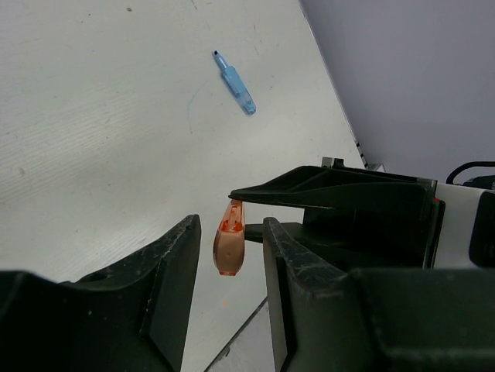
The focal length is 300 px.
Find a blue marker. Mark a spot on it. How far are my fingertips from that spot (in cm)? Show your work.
Where the fingertips would meet: at (230, 223), depth ≈ 14.9 cm
Blue marker: at (236, 84), depth ≈ 49.7 cm
Forward = object depth - fingertip depth = 49.7 - 14.9 = 34.8 cm
Right of the fingertips ≈ -0.3 cm
Down from the fingertips ≈ -18.7 cm
Straight-line distance = √(forward² + right² + down²) = √(34.8² + (-0.3)² + (-18.7)²) = 39.5 cm
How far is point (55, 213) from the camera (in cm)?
33.4
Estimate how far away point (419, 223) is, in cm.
18.4
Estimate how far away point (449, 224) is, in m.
0.183
